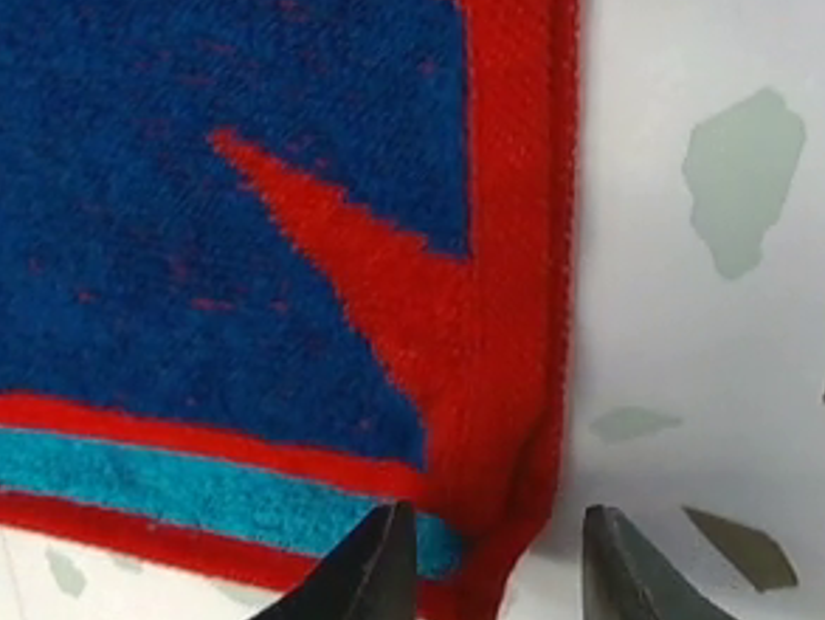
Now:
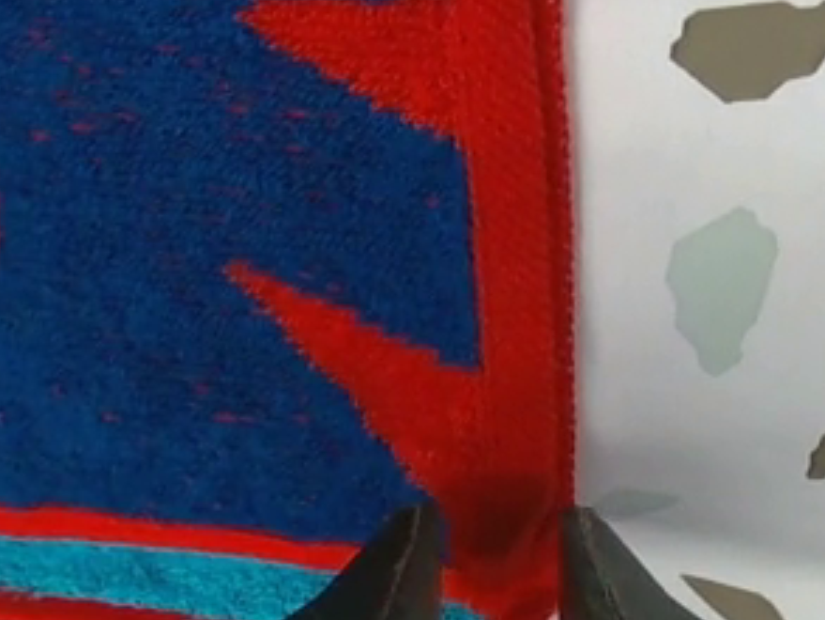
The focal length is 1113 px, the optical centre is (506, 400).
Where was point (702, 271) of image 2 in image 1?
[722, 160]
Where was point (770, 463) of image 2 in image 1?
[783, 383]
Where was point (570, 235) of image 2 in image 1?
[581, 110]
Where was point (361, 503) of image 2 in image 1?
[347, 403]
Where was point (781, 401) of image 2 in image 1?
[799, 313]
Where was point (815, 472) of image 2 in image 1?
out of view
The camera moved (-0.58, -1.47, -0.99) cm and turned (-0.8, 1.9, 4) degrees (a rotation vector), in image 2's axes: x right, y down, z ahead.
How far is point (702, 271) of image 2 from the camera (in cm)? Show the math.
In image 1: (722, 160)
Lens distortion: small
Corrected for the turn = (722, 160) rotated by (0.8, -1.9, -4) degrees = (667, 132)
Shift in y = 132 - 271 = -139 px
Pixels from centre = 132 - 400 = -268 px
Depth = (focal length * move down - pixels from centre * move ahead) / shift = (1113 * (-1.47) - (-268) * (-0.99)) / (-139) = (-1636.11 - 265.32) / (-139) = -1901.43 / (-139) = 13.7 cm
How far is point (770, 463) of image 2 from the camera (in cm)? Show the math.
In image 1: (783, 383)
Lens distortion: small
Corrected for the turn = (783, 383) rotated by (0.8, -1.9, -4) degrees = (742, 350)
Shift in y = 350 - 463 = -113 px
Pixels from centre = 350 - 400 = -50 px
Depth = (focal length * move down - pixels from centre * move ahead) / shift = (1113 * (-1.47) - (-50) * (-0.99)) / (-113) = (-1636.11 - 49.5) / (-113) = -1685.61 / (-113) = 14.9 cm
